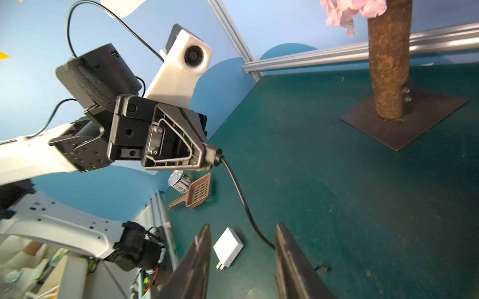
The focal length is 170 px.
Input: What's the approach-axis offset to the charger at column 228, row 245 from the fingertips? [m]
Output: 0.171 m more.
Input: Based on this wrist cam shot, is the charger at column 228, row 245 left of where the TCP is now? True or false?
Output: True
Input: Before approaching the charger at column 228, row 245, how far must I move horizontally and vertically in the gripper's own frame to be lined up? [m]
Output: Go 0.030 m left and 0.269 m down.
